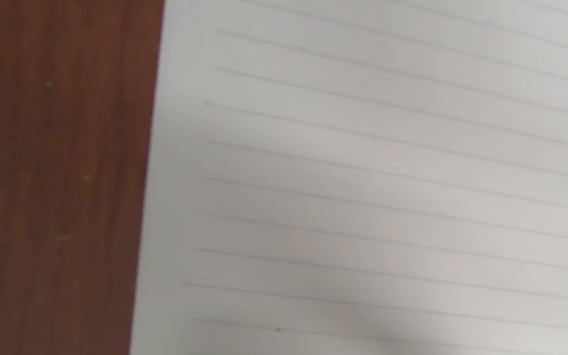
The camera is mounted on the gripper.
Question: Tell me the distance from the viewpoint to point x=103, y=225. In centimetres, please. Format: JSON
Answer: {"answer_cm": 11.6}

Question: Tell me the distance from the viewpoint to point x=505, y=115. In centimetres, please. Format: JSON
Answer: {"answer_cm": 12.0}

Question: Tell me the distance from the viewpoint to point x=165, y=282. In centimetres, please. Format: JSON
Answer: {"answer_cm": 11.5}

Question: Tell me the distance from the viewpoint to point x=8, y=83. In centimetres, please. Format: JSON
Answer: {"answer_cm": 11.9}

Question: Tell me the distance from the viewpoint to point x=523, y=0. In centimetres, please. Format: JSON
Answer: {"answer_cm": 12.4}

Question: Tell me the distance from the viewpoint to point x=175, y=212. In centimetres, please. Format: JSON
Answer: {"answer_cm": 11.7}

